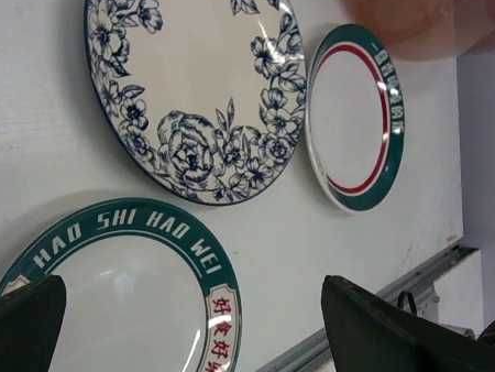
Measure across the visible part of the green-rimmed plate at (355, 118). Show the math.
Actual size ≈ 19.5 cm
Edges: (355, 24), (355, 211)
Apparent size = 211 - 24 = 187 px
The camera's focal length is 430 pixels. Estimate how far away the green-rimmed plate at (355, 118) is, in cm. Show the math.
Depth = focal length · actual size / apparent size = 430 · 19.5 / 187 = 44.8 cm
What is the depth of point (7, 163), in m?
0.246
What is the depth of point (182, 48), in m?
0.321
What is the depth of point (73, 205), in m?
0.274
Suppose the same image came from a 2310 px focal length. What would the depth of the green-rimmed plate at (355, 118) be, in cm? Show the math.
Depth = focal length · actual size / apparent size = 2310 · 19.5 / 187 = 240.9 cm
